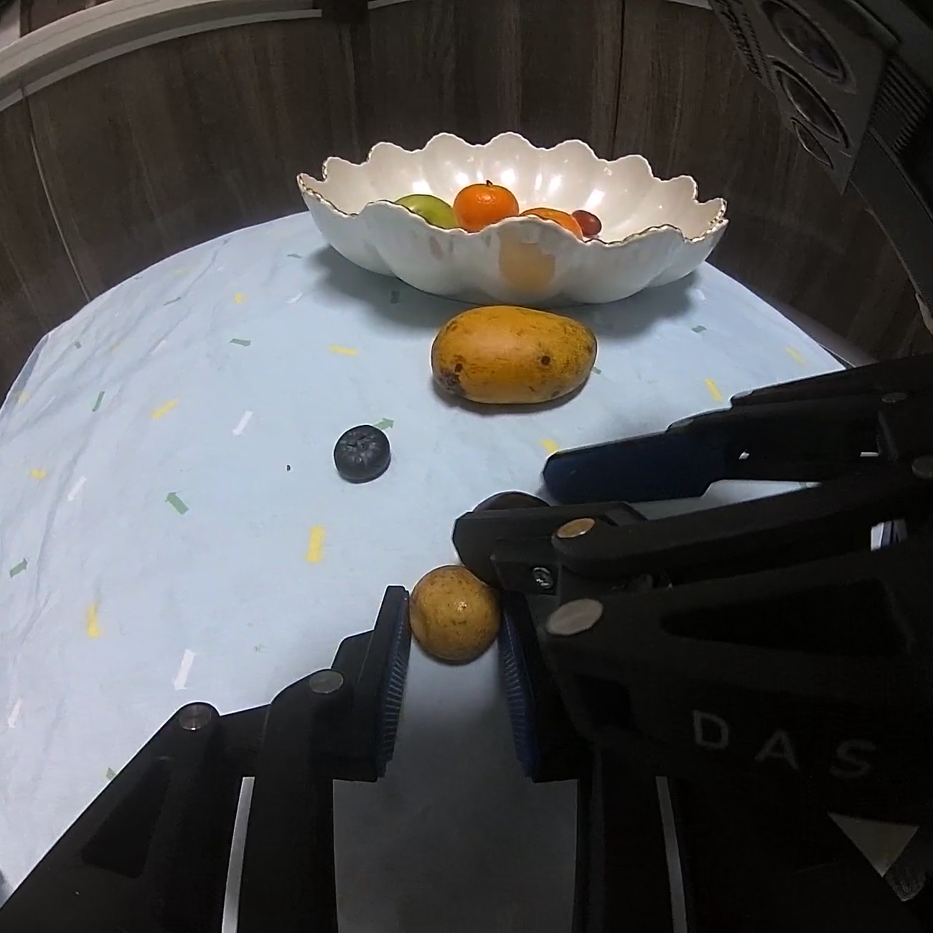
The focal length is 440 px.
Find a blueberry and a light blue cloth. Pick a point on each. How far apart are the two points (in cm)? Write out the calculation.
Blueberry: at (361, 451), depth ≈ 15.7 cm
Light blue cloth: at (171, 446), depth ≈ 17.4 cm
Difference across the image ≈ 9.7 cm
Depth difference = 17.4 − 15.7 = 1.7 cm
Distance = √(difference across the image² + depth difference²) = √(9.7² + 1.7²) = 9.8 cm
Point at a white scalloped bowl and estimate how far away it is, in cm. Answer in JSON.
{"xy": [616, 269], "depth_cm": 17.5}
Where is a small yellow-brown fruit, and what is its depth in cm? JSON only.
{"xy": [454, 611], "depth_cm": 10.5}
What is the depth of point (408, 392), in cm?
19.1
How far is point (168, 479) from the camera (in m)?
0.162
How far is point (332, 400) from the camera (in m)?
0.189
